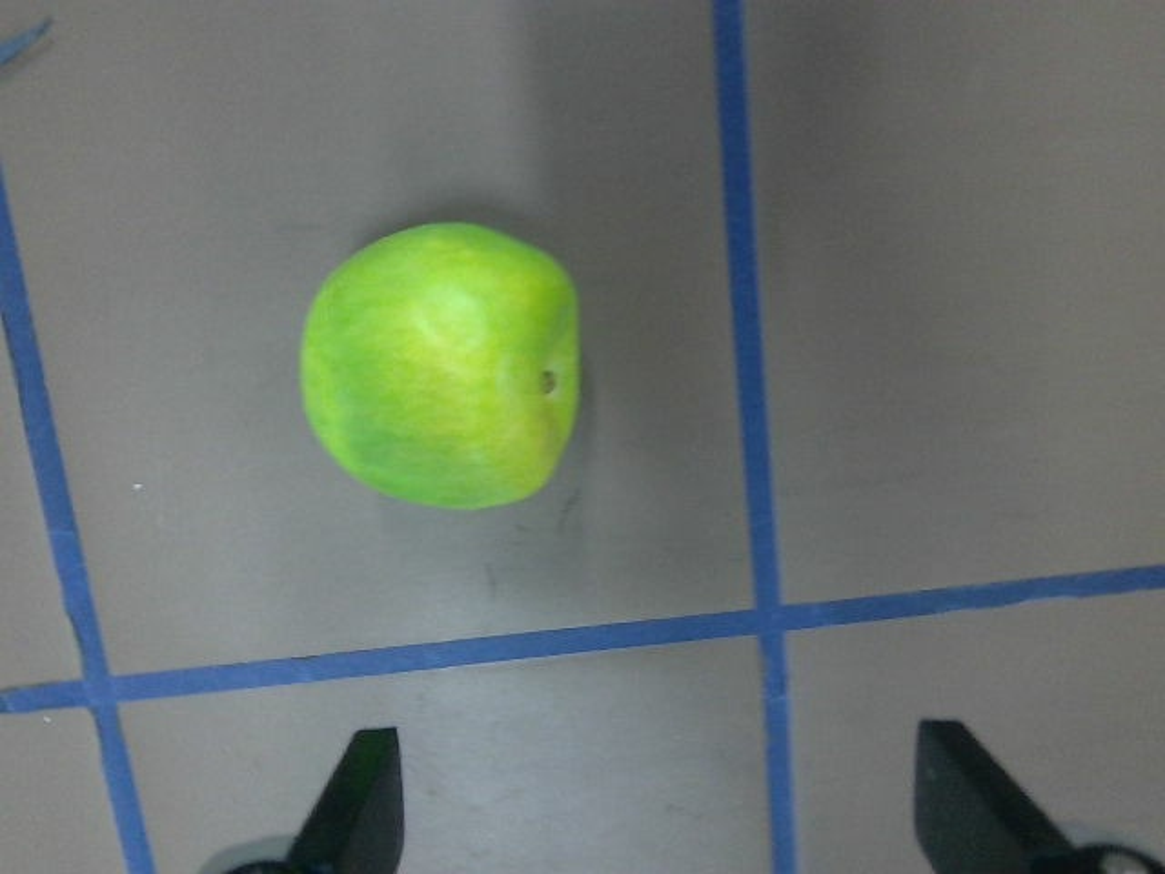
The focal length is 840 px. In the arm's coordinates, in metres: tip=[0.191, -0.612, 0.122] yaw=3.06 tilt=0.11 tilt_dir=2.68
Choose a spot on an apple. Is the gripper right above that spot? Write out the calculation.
Apple: at (450, 381)
Going straight down, the gripper lands at: (585, 542)
Offset right in the picture ≈ -0.040 m
Offset up in the picture ≈ 0.064 m
Picture right, in the arm's axes = (cos(yaw), sin(yaw)) = (cos(3.06), sin(3.06)) = (-0.997, 0.082)
Picture up, in the arm's axes = (-sin(yaw), cos(yaw)) = (-0.082, -0.997)
Move = offset right * picture right + offset up * picture up = -0.040 * (-0.997, 0.082) + 0.064 * (-0.082, -0.997) = (0.035, -0.067) m
Goal = tip + move = (0.191, -0.612) + (0.035, -0.067) = (0.226, -0.679) m
Distance to move = sqrt(0.035^2 + (-0.067)^2) = 0.076 m
Lined up (within 0.02 m)? 0.076 >= 0.02, so no
